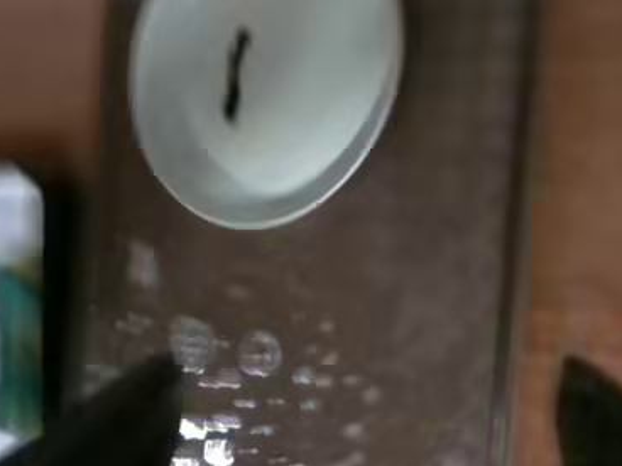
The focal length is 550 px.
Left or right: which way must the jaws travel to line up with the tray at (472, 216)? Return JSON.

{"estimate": "right"}

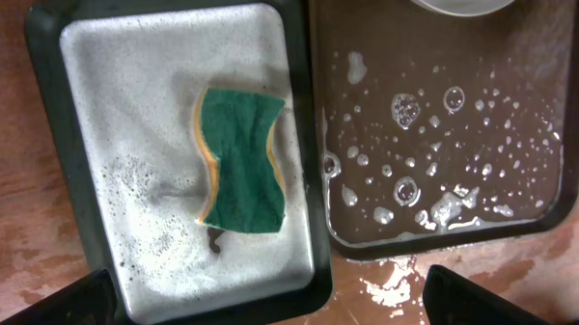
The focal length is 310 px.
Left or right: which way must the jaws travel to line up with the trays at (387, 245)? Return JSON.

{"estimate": "right"}

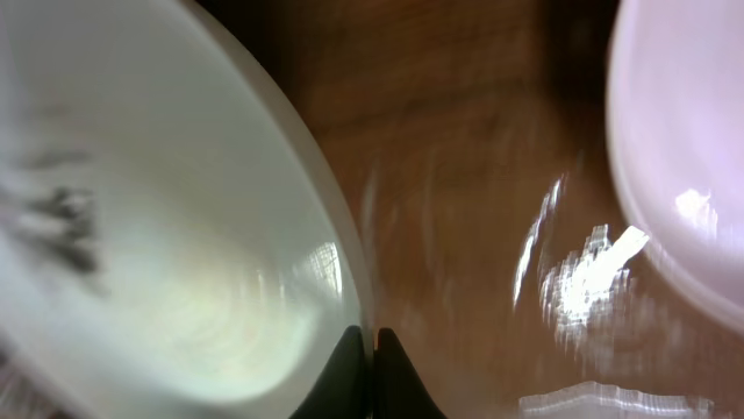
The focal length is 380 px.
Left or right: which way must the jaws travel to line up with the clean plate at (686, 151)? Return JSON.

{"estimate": "right"}

